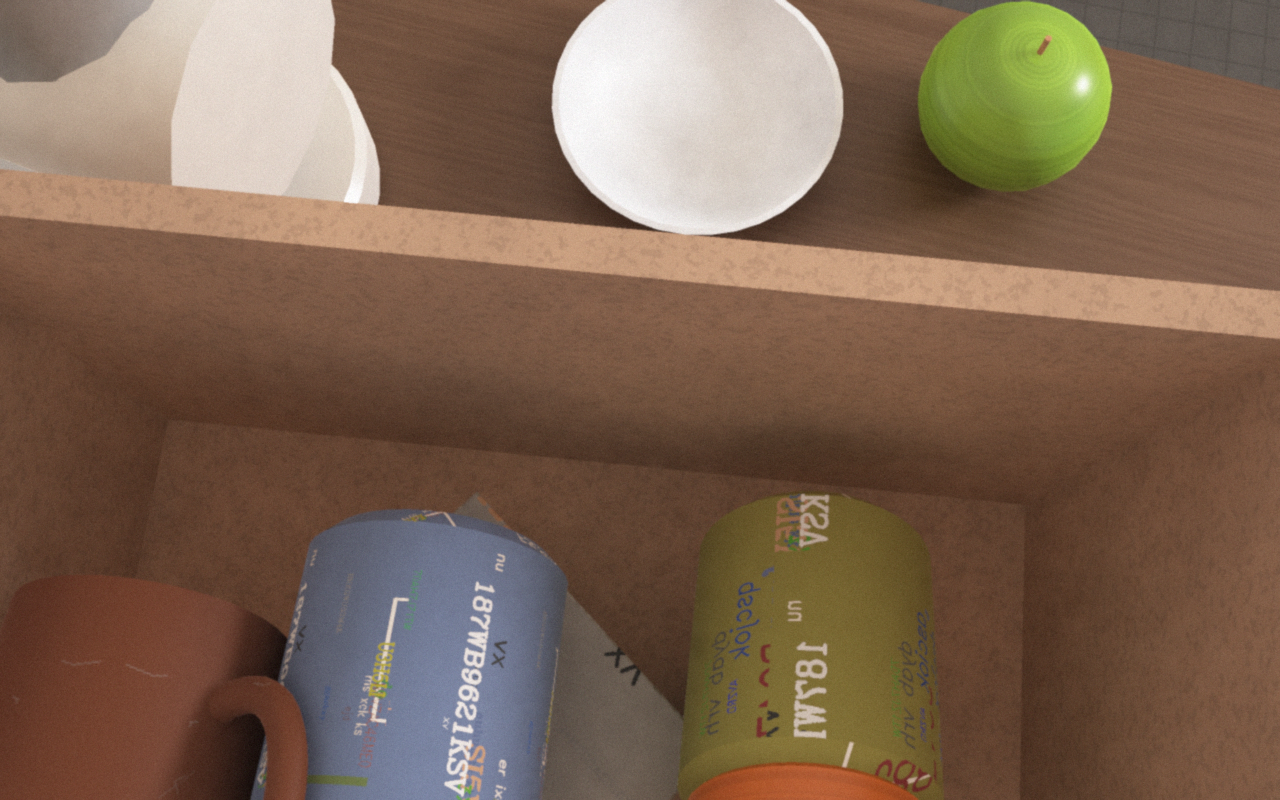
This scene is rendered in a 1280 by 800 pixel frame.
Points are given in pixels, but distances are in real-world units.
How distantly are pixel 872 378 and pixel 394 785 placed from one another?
171 millimetres

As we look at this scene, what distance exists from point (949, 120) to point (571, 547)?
0.23 m

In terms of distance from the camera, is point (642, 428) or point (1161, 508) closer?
point (1161, 508)

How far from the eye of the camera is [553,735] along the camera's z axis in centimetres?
39.7

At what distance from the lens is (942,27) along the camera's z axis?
557 mm

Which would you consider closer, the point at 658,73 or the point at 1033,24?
the point at 1033,24

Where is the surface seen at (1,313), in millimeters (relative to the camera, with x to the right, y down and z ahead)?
(-196, -26, 370)

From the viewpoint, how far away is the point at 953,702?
18.69 inches

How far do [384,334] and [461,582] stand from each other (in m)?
0.08

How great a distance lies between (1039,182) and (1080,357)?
20.9 centimetres

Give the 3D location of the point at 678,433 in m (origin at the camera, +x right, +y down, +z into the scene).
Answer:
(0.014, 0.012, 0.437)

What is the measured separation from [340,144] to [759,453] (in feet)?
0.71

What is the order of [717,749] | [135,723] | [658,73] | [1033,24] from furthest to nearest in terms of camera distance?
[658,73] > [1033,24] > [717,749] > [135,723]

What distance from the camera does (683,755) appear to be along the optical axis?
35.6 centimetres

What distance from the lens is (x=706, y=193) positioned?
53.0 cm

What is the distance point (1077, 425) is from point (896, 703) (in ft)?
0.35

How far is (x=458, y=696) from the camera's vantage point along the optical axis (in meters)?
0.32

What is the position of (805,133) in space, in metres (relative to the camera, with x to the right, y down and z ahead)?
(0.072, -0.116, 0.527)

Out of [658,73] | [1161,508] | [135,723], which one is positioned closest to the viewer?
[135,723]

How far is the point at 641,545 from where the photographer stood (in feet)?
1.61

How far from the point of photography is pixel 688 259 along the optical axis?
0.29 m

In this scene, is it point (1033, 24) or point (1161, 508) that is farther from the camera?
point (1033, 24)

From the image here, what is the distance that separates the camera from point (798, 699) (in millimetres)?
337
